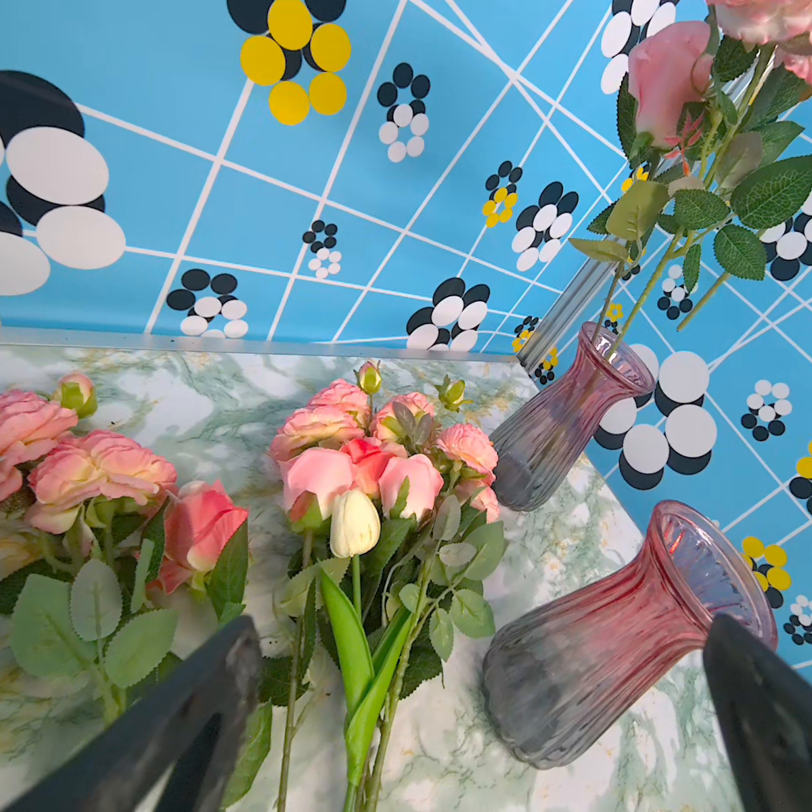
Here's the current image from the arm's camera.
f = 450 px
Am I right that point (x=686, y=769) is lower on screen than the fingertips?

Yes

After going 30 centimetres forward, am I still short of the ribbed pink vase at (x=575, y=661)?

No

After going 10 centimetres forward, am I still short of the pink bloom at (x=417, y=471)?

Yes

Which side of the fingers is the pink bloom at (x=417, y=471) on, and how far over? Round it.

Left 5 centimetres

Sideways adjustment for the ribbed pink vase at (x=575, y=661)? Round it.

Right 7 centimetres

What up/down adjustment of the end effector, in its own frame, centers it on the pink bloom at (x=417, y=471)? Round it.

Down 15 centimetres

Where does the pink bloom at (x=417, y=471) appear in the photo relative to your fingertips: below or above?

Above

